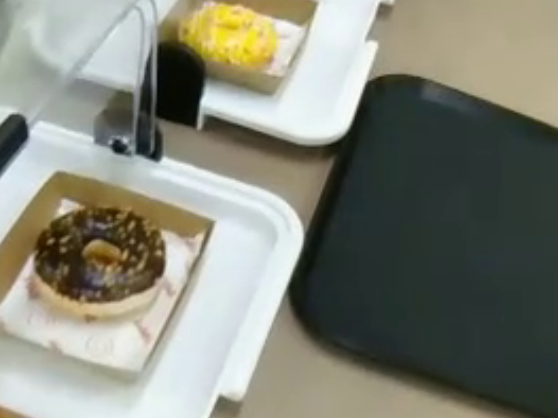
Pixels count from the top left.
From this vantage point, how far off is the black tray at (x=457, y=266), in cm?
It's roughly 59.7 cm from the lens.

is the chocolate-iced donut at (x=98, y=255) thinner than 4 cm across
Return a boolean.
False

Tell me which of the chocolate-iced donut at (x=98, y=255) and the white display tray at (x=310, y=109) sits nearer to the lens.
Pretty sure it's the chocolate-iced donut.

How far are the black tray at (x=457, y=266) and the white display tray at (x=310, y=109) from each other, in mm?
Approximately 203 mm.

